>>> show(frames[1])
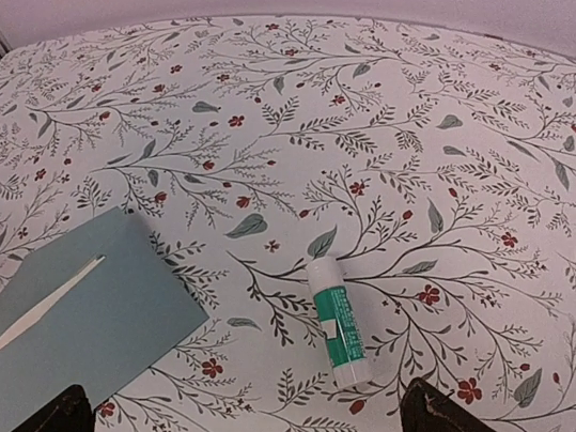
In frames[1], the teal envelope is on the left.
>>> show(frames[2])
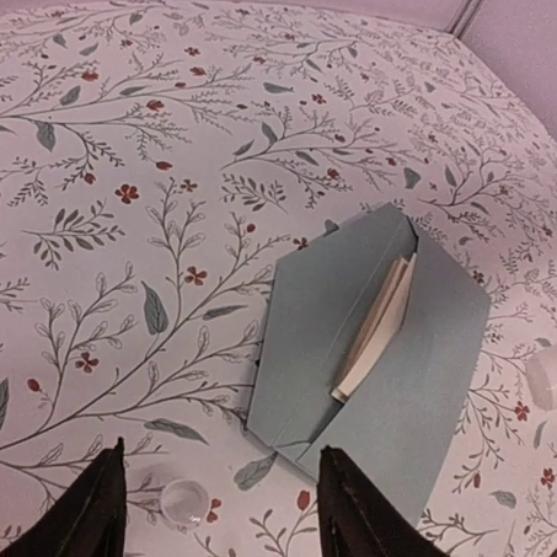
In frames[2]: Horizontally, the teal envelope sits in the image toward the right.
